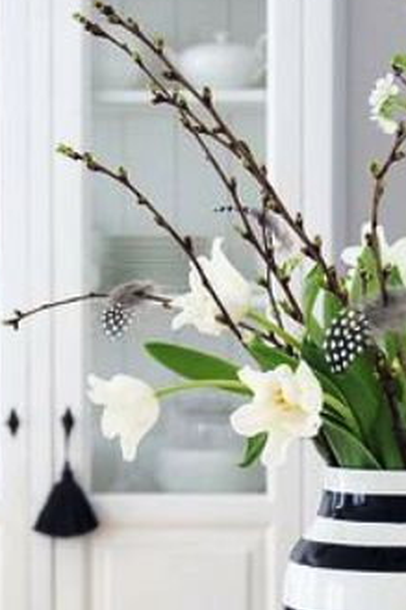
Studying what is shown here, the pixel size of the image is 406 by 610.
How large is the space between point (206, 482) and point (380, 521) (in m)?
1.76

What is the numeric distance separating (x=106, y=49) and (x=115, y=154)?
187 millimetres

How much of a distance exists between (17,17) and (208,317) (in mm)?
1854

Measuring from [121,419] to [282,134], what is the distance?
1.76m

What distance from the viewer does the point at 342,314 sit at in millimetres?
1138

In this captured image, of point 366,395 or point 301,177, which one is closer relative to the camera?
point 366,395

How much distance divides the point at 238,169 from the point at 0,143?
1.35 feet

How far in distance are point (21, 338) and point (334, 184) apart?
23.5 inches

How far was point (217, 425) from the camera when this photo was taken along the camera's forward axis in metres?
2.99

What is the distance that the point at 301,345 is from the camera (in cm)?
125

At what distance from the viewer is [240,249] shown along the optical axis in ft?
9.92

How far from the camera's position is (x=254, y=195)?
120 inches

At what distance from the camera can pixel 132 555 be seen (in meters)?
2.95

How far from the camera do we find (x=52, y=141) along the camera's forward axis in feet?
9.83

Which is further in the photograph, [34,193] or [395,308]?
[34,193]

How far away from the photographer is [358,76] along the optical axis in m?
3.30

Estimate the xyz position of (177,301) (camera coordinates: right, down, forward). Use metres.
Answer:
(-0.02, 0.00, 1.27)

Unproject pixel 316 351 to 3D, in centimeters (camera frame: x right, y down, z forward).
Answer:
(8, 3, 124)

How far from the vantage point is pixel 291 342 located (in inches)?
50.0

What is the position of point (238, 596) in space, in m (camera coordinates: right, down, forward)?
(0.06, 0.50, 2.93)

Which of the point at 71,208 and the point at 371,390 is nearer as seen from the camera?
the point at 371,390
